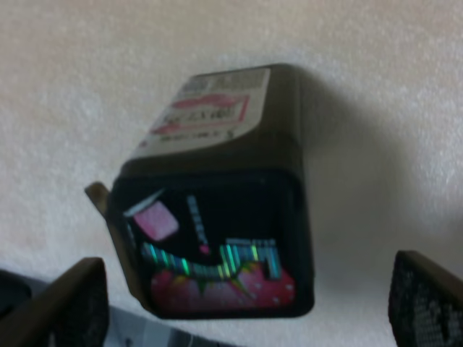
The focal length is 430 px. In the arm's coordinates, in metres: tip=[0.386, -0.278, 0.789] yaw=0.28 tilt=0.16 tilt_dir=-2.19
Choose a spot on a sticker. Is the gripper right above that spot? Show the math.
Sticker: pixel (218, 108)
Going straight down, the gripper lands at: (260, 180)
Gap right in the image ≈ -0.010 m
Gap up in the image ≈ 0.045 m
Image right, in the arm's axes = (cos(yaw), sin(yaw)) = (cos(0.28), sin(0.28)) = (0.961, 0.276)
Image up, in the arm's axes = (-sin(yaw), cos(yaw)) = (-0.276, 0.961)
Move = gap right × image right + gap up × image up = -0.010 × (0.961, 0.276) + 0.045 × (-0.276, 0.961) = (-0.022, 0.040) m
New position = tip + move = (0.386, -0.278) + (-0.022, 0.040) = (0.364, -0.238) m
Distance to move = √((-0.022)² + 0.040²) = 0.046 m
Lined up (within 0.02 m)? 0.046 ≥ 0.02, so no
